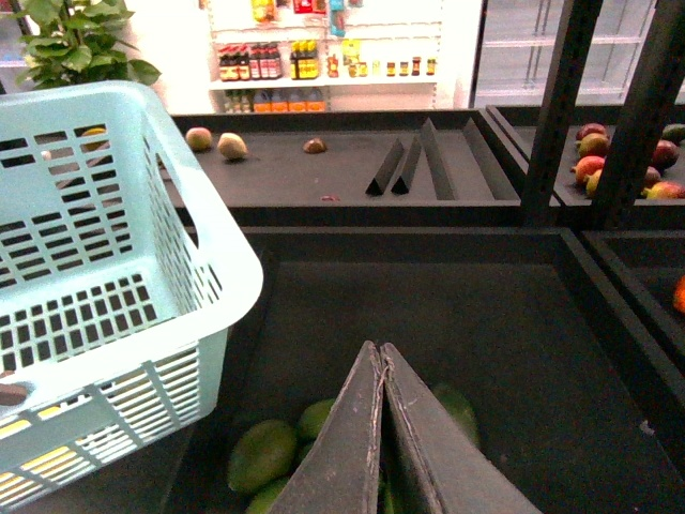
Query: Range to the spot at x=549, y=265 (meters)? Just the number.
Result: 0.830
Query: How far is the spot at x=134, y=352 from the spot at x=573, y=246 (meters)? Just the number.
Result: 0.775
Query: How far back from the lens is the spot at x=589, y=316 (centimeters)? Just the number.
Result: 69.7
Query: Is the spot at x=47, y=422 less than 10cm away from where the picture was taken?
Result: no
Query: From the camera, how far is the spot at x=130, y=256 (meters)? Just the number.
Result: 0.465
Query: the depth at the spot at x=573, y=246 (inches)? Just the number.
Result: 30.4
